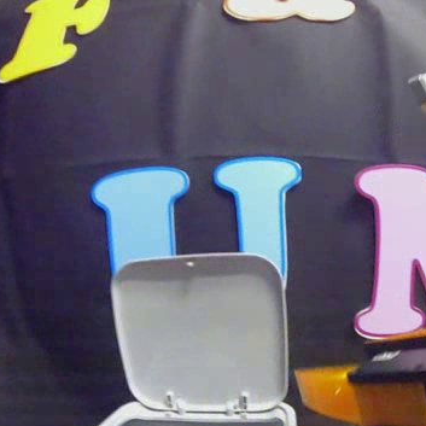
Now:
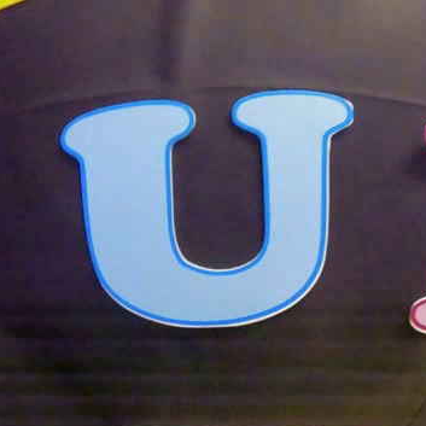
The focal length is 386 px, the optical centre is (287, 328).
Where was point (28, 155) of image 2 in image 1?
[64, 203]
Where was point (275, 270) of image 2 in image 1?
hidden
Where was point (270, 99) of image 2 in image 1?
[241, 165]
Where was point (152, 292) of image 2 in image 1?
hidden
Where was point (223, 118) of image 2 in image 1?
[208, 181]
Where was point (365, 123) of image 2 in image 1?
[310, 178]
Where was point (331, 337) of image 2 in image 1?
[294, 344]
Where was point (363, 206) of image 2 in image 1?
[311, 243]
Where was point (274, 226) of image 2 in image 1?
hidden
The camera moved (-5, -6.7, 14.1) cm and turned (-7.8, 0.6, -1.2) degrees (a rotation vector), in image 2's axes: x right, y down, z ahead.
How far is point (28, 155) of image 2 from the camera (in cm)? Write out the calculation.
In image 1: (64, 203)
Lens distortion: too large to triangulate
Depth ≈ 37.1 cm
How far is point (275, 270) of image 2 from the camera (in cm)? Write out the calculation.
In image 1: hidden, so can't triangulate
Depth ≈ 43.1 cm
